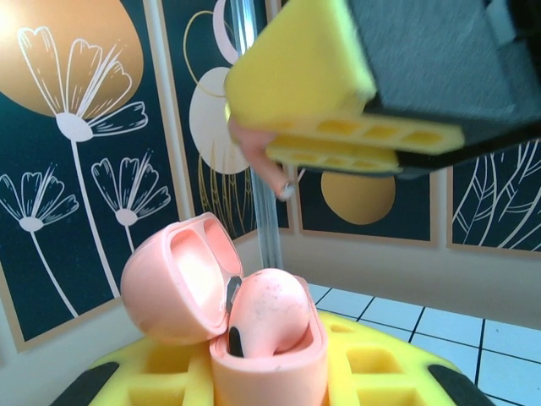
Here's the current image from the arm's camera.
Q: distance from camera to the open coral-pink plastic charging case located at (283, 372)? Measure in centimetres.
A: The open coral-pink plastic charging case located at (283, 372) sits about 5.3 cm away.
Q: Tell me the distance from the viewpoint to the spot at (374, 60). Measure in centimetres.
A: I'd estimate 7.0 cm.
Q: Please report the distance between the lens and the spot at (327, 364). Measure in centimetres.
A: It's about 6.3 cm away.
